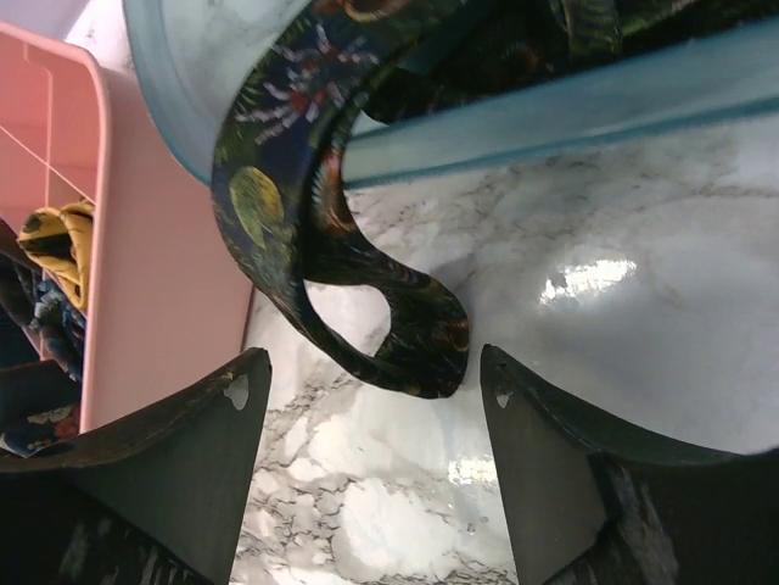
Which way should the gripper drift, right or left, to bump into the fabric at pixel (x=55, y=238)?
left
One statement says the pink tray at pixel (x=168, y=291) is right of the image centre; another says it is left. Which should be accepted, the first or the second?
the second
